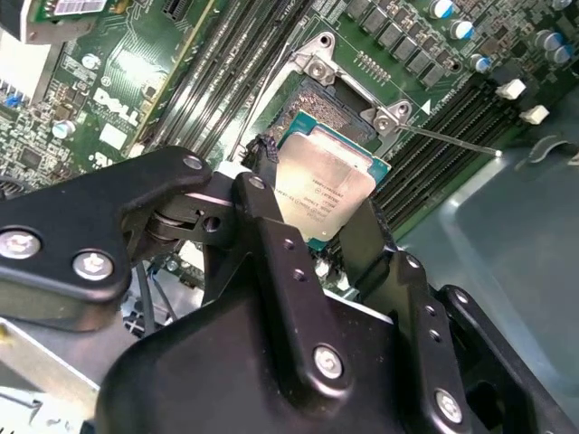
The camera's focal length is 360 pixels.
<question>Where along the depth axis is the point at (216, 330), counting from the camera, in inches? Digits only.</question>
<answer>2.6</answer>
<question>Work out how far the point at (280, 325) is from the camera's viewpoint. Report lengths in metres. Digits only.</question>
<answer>0.068</answer>
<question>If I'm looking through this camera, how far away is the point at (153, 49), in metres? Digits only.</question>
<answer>0.186</answer>
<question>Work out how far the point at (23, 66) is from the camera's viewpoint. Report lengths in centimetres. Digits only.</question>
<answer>18.4</answer>
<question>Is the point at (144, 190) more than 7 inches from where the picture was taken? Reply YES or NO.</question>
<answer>NO</answer>
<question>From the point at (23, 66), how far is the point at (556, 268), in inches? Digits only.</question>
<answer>10.7</answer>
